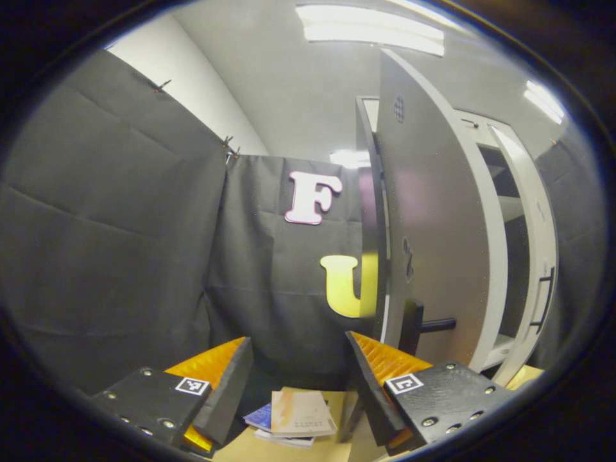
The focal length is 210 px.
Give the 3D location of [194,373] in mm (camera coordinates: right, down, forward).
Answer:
(-60, 89, 73)

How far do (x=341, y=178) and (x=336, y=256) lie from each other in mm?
480

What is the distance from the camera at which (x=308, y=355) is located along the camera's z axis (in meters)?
0.716

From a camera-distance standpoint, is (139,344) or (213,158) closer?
(139,344)

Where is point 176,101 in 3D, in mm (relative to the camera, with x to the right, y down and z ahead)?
(-620, -731, 647)

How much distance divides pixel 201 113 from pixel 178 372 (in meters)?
2.144

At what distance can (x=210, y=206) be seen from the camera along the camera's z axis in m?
0.891

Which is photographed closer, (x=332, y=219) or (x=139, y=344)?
(x=139, y=344)

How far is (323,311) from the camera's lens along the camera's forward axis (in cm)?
77.1

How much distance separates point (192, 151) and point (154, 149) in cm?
23.1

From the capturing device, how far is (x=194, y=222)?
2.578ft

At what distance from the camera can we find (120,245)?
440mm

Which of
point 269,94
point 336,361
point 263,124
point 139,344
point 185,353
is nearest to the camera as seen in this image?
point 139,344

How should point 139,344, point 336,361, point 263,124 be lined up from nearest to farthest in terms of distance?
1. point 139,344
2. point 336,361
3. point 263,124

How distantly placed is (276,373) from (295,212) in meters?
0.864

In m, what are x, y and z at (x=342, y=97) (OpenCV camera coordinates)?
(0.454, -1.804, 1.944)

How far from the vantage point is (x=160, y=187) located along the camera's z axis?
2.030ft

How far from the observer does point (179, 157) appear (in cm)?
71.5

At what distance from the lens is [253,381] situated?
26.56 inches

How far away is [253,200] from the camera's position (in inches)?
37.98

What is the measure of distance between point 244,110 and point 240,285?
260.8 centimetres

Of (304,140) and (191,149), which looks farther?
(304,140)

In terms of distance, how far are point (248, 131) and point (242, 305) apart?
250.7cm
